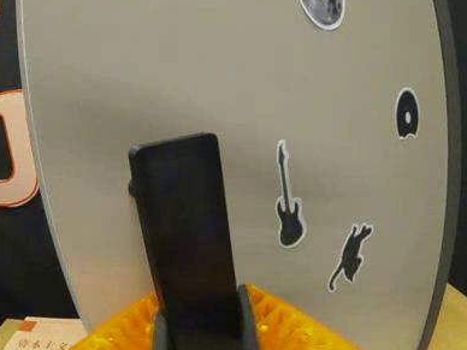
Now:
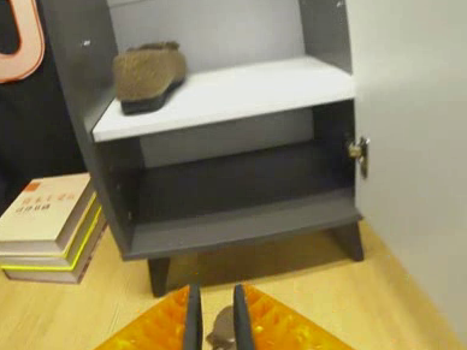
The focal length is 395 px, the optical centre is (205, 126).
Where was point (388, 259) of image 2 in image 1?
out of view
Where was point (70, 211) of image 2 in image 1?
out of view
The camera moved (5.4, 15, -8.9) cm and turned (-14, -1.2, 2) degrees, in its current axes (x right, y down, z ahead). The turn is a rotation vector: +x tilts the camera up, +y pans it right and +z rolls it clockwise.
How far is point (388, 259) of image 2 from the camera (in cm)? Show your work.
Same point in image 1: out of view, so can't triangulate
Depth ≈ 54.6 cm
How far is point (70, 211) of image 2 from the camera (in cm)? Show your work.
Same point in image 1: out of view, so can't triangulate
Depth ≈ 65.1 cm
